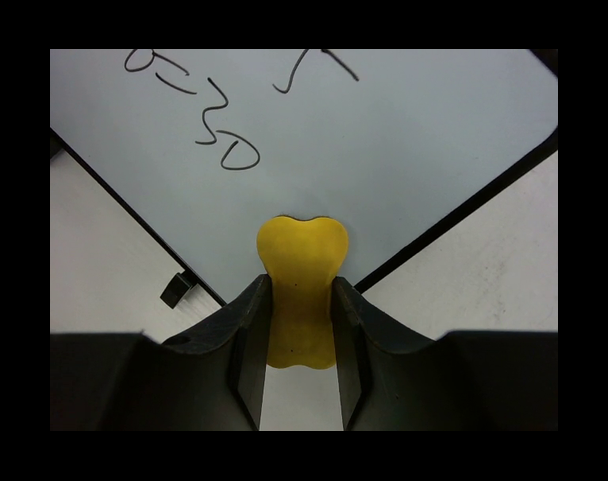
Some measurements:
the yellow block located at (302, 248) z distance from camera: 130 mm
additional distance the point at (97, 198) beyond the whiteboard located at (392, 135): 106 mm
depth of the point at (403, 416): 56 mm
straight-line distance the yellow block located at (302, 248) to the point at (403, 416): 81 mm
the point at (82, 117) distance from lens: 196 mm
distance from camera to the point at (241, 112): 156 mm
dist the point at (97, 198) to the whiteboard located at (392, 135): 223 mm
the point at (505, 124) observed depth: 114 mm
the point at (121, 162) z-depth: 201 mm
